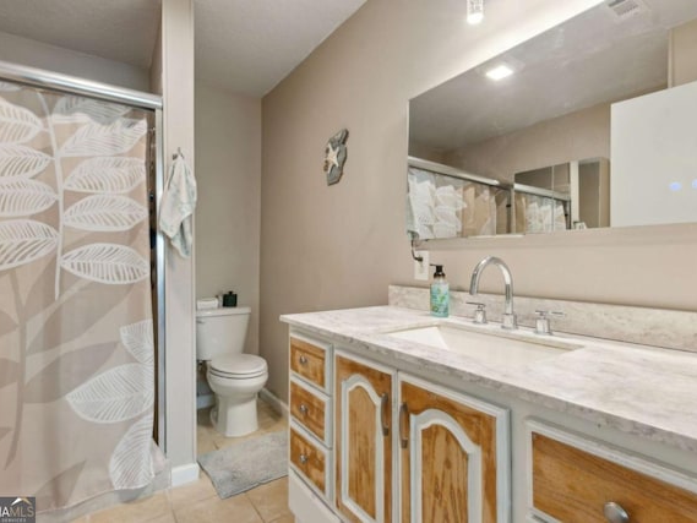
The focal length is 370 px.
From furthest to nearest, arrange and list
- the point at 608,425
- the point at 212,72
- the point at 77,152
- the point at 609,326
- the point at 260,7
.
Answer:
the point at 212,72
the point at 260,7
the point at 77,152
the point at 609,326
the point at 608,425

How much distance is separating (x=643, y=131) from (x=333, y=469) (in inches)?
52.5

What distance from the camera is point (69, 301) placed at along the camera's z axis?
153 cm

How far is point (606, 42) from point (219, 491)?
7.49 feet

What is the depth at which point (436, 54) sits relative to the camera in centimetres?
155

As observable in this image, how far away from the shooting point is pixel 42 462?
149cm

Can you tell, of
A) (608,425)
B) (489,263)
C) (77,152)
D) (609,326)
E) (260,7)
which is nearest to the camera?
(608,425)

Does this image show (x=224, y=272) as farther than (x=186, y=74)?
Yes

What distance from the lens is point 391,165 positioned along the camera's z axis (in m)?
1.76

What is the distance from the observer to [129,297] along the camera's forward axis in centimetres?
165

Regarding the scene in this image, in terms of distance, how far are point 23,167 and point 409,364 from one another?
1.66m

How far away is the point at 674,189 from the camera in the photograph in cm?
93

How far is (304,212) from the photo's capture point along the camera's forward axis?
2.45 m

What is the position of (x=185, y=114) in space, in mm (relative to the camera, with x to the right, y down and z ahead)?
(-796, -718, 1798)

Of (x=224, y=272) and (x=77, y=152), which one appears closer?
(x=77, y=152)

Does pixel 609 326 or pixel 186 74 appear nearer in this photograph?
pixel 609 326

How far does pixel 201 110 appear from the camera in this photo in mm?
2742

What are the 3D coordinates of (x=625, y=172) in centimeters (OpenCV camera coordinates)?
(77, -25, 102)

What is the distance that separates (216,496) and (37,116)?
1.80 metres

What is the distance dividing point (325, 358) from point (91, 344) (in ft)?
3.58

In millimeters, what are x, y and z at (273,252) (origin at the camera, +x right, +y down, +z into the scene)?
(-572, -66, 2813)

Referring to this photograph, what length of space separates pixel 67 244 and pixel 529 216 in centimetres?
181

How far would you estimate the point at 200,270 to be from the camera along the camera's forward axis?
2.74 metres
